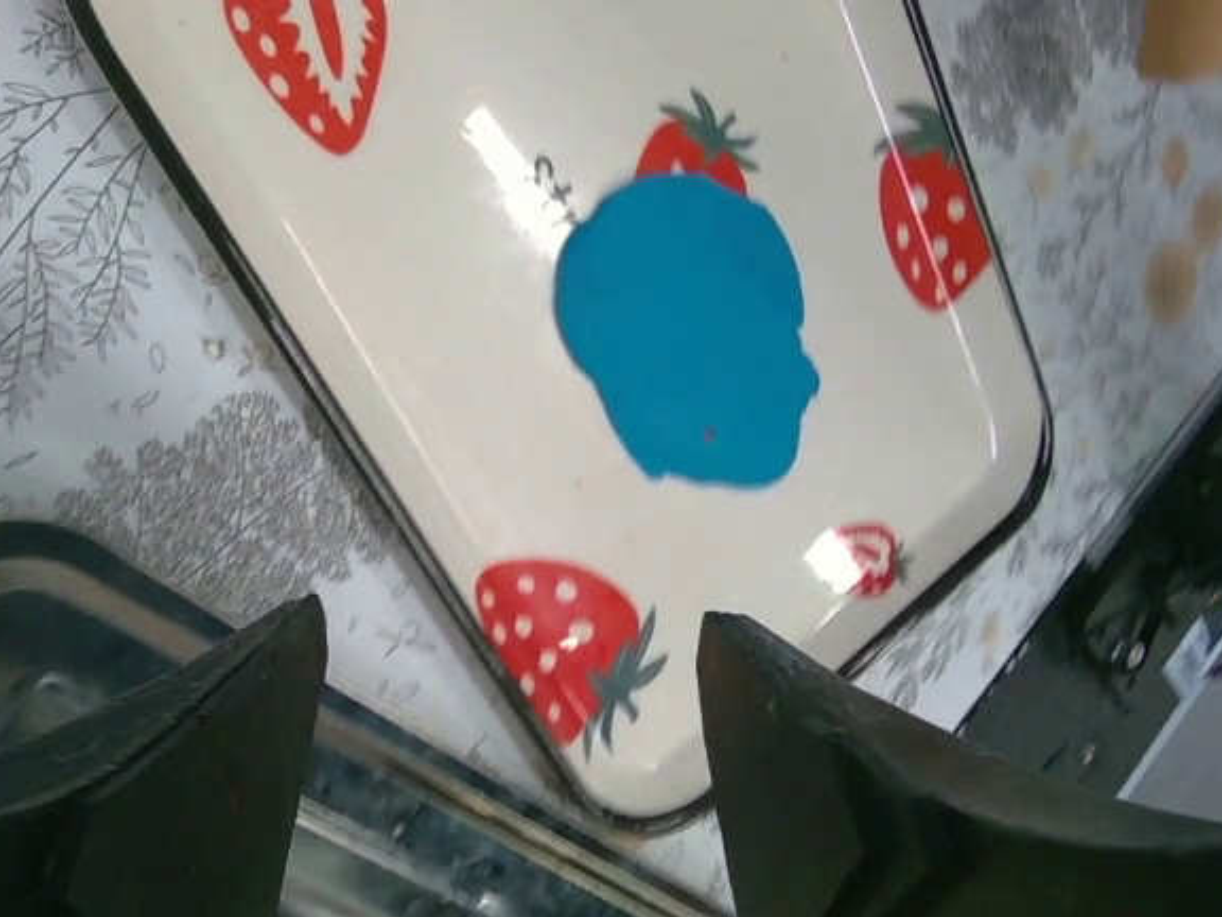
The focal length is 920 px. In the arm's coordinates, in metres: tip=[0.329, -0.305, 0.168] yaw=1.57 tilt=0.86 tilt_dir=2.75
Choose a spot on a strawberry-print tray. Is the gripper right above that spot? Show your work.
Strawberry-print tray: at (595, 223)
Where the gripper would land: (323, 534)
Error right in the picture ≈ 0.092 m
Error up in the picture ≈ 0.102 m
Picture right, in the arm's axes = (cos(yaw), sin(yaw)) = (cos(1.57), sin(1.57)) = (0.001, 1.000)
Picture up, in the arm's axes = (-sin(yaw), cos(yaw)) = (-1.000, 0.001)
Move = error right * picture right + error up * picture up = 0.092 * (0.001, 1.000) + 0.102 * (-1.000, 0.001) = (-0.102, 0.092) m
Goal = tip + move = (0.329, -0.305) + (-0.102, 0.092) = (0.227, -0.213) m
Distance to move = sqrt((-0.102)^2 + 0.092^2) = 0.137 m
Lined up (within 0.02 m)? 0.137 >= 0.02, so no
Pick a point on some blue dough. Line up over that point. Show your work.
Blue dough: at (677, 270)
Where the gripper would land: (323, 534)
Error right in the picture ≈ 0.125 m
Error up in the picture ≈ 0.089 m
Picture right, in the arm's axes = (cos(yaw), sin(yaw)) = (cos(1.57), sin(1.57)) = (0.001, 1.000)
Picture up, in the arm's axes = (-sin(yaw), cos(yaw)) = (-1.000, 0.001)
Move = error right * picture right + error up * picture up = 0.125 * (0.001, 1.000) + 0.089 * (-1.000, 0.001) = (-0.089, 0.125) m
Goal = tip + move = (0.329, -0.305) + (-0.089, 0.125) = (0.240, -0.180) m
Distance to move = sqrt((-0.089)^2 + 0.125^2) = 0.153 m
Lined up before moving (within 0.02 m)? 0.153 >= 0.02, so no
